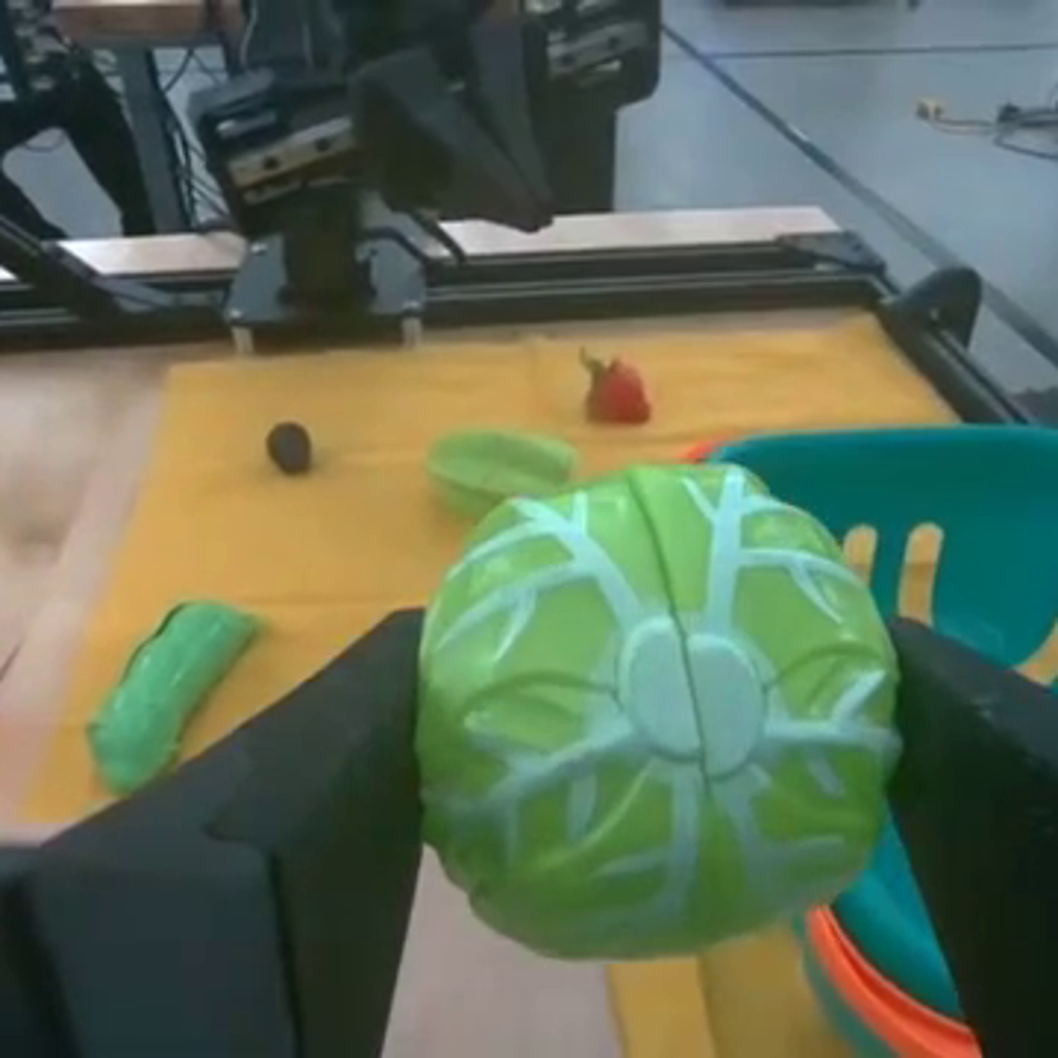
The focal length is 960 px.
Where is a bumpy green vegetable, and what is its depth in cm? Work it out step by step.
Pixel: (201, 636)
Endpoints: (104, 781), (221, 604)
Apparent span = √((221 - 104)² + (781 - 604)²) = 212 px
Actual span ≈ 7.9 cm
Distance = focal length × actual span / apparent span = 960 × 7.9 / 212 = 35.8 cm
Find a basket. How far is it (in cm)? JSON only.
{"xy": [1033, 545], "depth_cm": 36.4}
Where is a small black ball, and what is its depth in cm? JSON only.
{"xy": [286, 442], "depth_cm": 48.7}
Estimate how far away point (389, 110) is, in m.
0.365
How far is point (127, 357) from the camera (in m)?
0.590
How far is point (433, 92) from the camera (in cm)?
36.6
